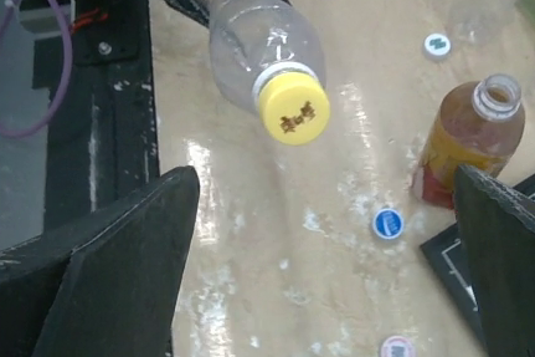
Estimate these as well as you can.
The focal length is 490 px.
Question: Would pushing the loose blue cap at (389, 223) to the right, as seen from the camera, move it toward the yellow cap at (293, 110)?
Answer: no

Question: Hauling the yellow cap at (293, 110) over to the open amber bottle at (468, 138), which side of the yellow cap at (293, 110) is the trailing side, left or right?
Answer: left

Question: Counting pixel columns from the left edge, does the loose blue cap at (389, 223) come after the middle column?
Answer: yes

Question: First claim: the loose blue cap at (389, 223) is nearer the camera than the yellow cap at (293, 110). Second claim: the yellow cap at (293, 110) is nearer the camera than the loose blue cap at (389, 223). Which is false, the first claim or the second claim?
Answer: the first claim

